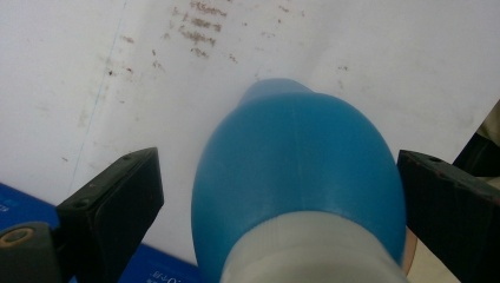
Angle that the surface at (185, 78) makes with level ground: 0 degrees
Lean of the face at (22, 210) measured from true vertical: 6 degrees
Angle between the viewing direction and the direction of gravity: 13 degrees
